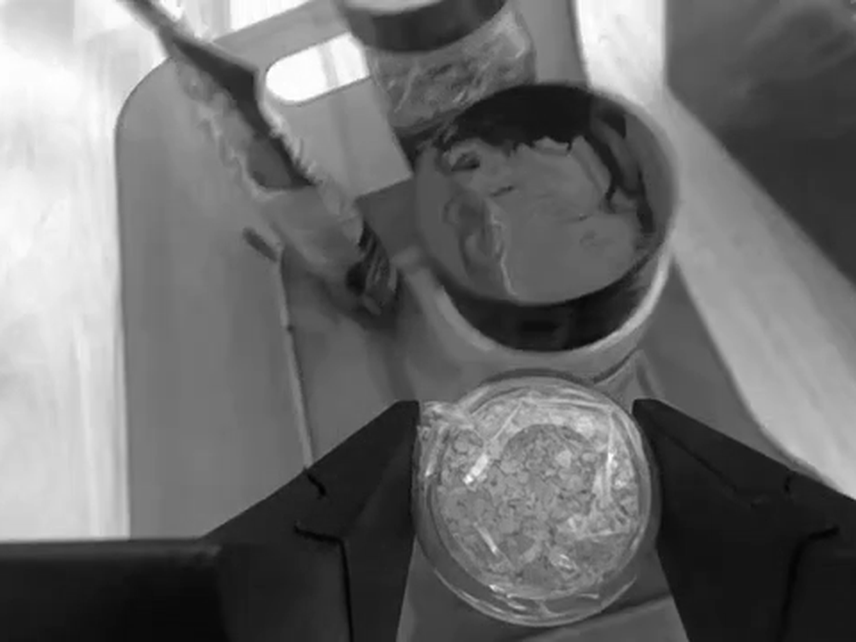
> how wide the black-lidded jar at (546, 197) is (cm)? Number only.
4.2
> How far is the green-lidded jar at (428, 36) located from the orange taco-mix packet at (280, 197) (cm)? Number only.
5.2
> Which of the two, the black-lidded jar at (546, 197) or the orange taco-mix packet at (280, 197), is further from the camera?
orange taco-mix packet
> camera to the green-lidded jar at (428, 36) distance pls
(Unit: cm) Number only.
13.0
